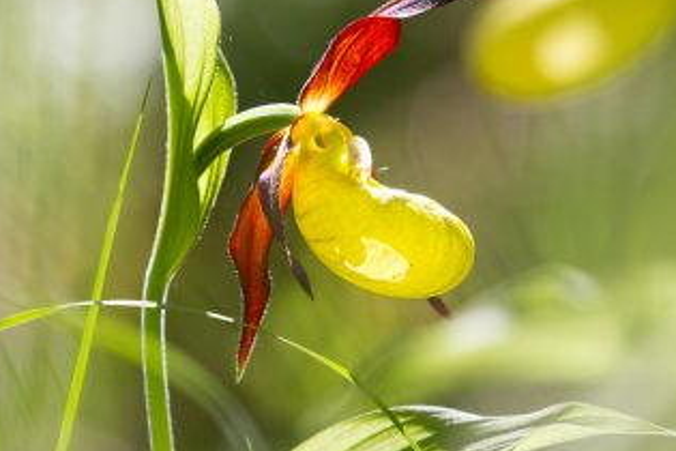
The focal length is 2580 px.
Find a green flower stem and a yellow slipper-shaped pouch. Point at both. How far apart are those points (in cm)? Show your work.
Green flower stem: at (159, 301), depth ≈ 42.4 cm
Yellow slipper-shaped pouch: at (372, 220), depth ≈ 44.5 cm
Difference in the image plane ≈ 3.7 cm
Depth difference = 44.5 − 42.4 = 2.1 cm
Straight-line distance = √(difference in the image plane² + depth difference²) = √(3.7² + 2.1²) = 4.3 cm
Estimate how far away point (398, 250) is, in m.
0.45
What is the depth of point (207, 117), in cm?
43.6
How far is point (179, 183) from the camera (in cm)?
42.4
